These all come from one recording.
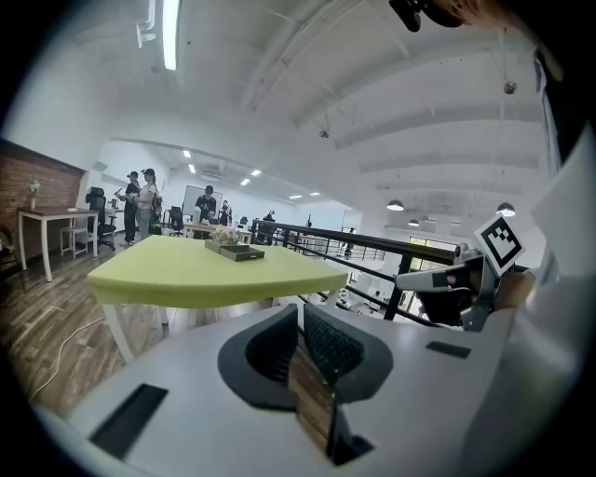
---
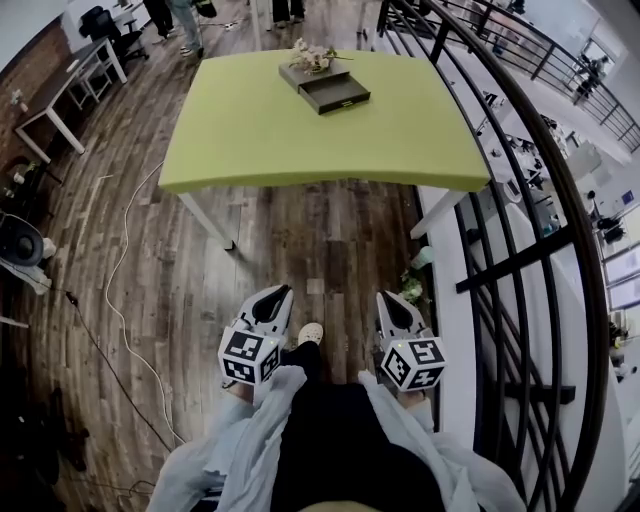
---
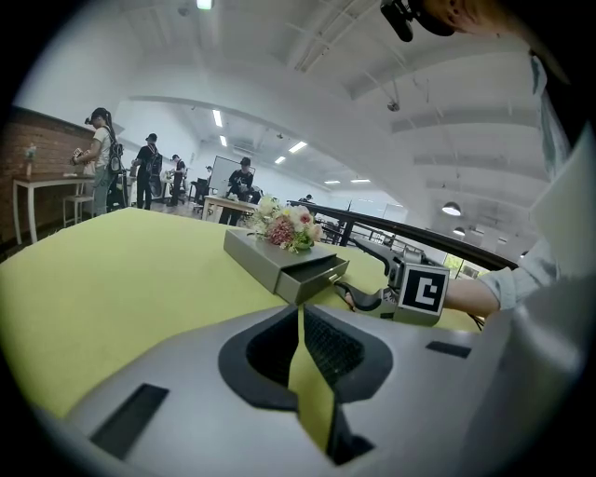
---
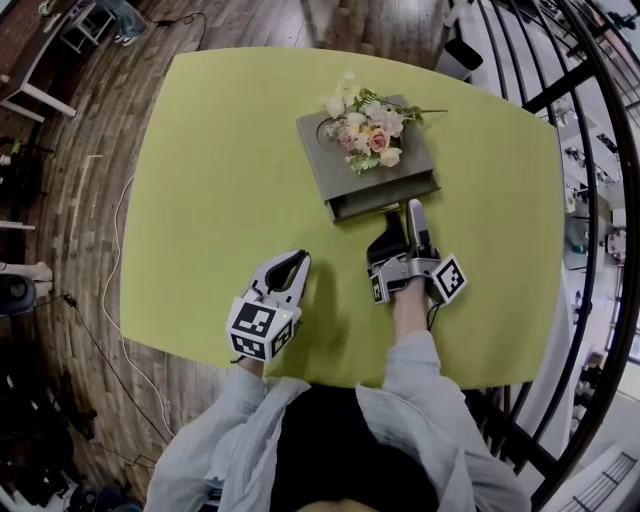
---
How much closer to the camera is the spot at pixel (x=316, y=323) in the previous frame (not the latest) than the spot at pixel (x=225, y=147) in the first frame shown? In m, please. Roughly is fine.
2.2 meters.
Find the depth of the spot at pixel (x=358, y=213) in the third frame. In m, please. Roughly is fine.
1.1 meters.
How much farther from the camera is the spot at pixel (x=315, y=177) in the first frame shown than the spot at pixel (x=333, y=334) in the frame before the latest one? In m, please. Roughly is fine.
3.6 meters.
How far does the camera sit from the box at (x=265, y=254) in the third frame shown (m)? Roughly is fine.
0.2 meters.
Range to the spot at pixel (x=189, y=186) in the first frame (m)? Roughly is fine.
3.4 meters.
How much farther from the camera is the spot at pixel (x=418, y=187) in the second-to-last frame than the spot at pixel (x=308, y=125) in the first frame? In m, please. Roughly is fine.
0.9 meters.
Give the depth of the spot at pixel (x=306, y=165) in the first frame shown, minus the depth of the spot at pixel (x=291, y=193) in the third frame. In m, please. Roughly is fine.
-2.1 meters.
